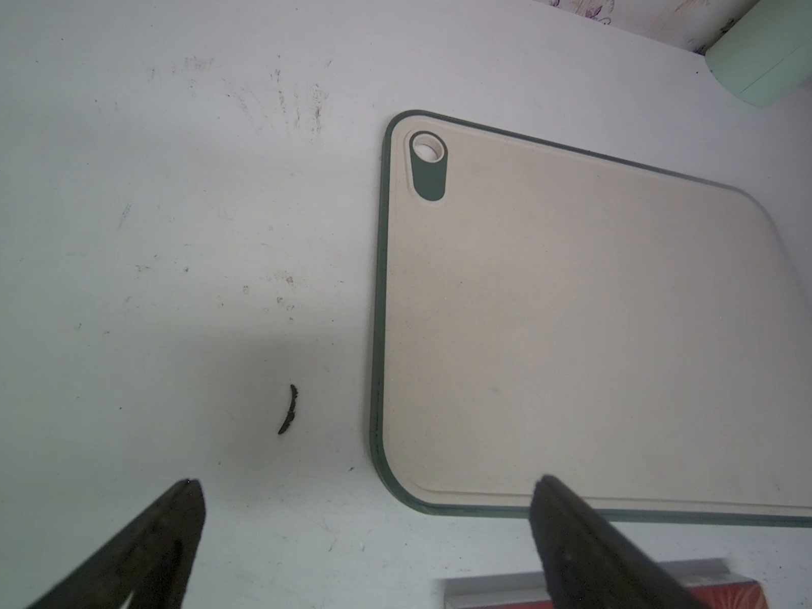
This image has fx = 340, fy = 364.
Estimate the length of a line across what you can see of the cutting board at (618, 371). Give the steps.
Physical size: about 29.2 cm
Edge pixels: (614, 517), (624, 161)
Apparent size = sqrt((624 - 614)^2 + (517 - 161)^2) = 356 px
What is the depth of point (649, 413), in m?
0.24
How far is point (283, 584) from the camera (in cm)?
16.4
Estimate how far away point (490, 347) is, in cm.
22.9
